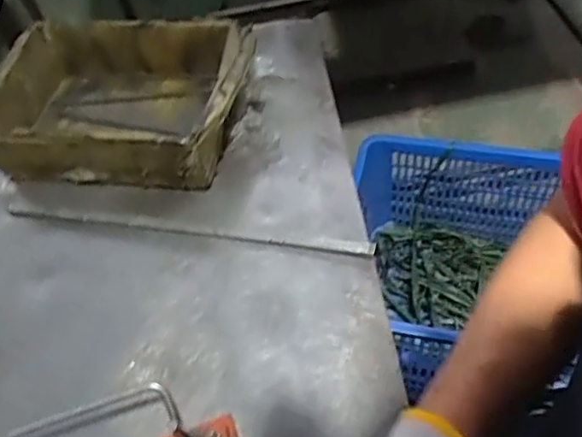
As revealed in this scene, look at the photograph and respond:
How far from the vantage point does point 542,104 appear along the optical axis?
1.477 metres

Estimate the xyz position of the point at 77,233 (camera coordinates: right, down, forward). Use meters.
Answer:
(-0.200, 0.013, 0.554)

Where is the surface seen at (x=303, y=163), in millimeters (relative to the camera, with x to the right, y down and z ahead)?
(13, -54, 583)

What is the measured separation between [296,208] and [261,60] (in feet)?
0.617

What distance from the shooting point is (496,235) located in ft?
4.147

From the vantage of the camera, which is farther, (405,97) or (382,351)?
(405,97)

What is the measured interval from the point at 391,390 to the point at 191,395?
0.153 m

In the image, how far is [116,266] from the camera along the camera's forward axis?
53.6cm

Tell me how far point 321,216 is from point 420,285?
0.680 m

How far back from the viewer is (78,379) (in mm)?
480

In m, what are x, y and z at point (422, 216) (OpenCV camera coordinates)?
(0.290, -0.004, 1.294)

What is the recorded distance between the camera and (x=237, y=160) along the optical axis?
593 mm

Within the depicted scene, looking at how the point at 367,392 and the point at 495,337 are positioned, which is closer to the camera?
the point at 495,337

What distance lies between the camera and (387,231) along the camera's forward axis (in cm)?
126.8

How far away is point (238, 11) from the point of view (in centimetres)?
160.4

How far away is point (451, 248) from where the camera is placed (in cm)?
123.6

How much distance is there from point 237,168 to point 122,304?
17.1 centimetres

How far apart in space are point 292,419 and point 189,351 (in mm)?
102

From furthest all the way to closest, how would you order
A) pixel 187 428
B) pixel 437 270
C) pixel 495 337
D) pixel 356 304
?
pixel 437 270
pixel 356 304
pixel 187 428
pixel 495 337

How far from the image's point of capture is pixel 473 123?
153.2 cm

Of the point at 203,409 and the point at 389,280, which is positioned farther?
the point at 389,280

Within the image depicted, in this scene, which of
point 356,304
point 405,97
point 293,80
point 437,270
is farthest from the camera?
point 405,97
